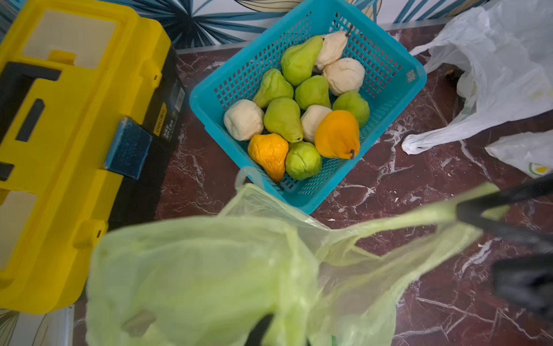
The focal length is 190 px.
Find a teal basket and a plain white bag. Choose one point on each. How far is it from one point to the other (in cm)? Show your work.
Teal basket: pixel (394, 81), depth ~ 38.3 cm
Plain white bag: pixel (496, 42), depth ~ 39.6 cm
Offset in the image plane ~ 23.1 cm
Depth offset = 39.6 - 38.3 = 1.3 cm
Straight-line distance = sqrt(offset in the image plane**2 + depth offset**2) = sqrt(23.1**2 + 1.3**2) = 23.1 cm
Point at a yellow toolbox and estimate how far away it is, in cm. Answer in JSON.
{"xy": [83, 54], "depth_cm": 23.7}
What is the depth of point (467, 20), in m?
0.430
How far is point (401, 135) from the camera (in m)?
0.433
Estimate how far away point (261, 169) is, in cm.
36.0
